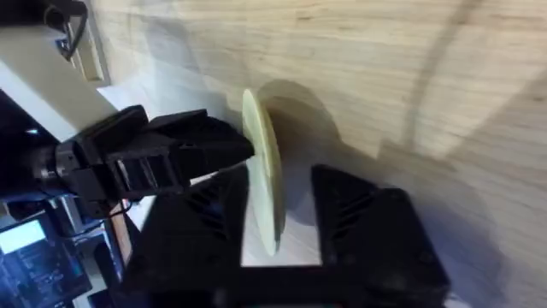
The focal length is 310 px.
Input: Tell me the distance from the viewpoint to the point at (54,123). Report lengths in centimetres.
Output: Approx. 23 centimetres
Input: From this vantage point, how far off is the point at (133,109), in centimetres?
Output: Approx. 28 centimetres
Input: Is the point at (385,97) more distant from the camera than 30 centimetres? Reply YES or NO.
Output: NO
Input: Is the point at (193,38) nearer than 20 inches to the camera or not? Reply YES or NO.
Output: YES
